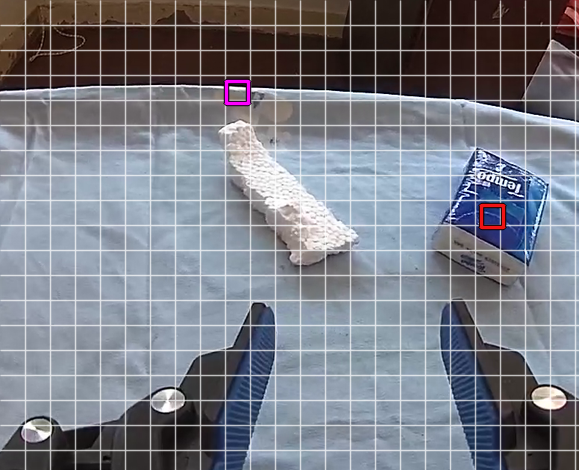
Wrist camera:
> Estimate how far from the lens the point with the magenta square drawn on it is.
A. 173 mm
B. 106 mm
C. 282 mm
C.
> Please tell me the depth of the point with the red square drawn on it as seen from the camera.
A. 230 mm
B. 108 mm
A.
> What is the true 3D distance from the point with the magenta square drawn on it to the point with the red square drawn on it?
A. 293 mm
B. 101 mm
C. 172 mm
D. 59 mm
C.
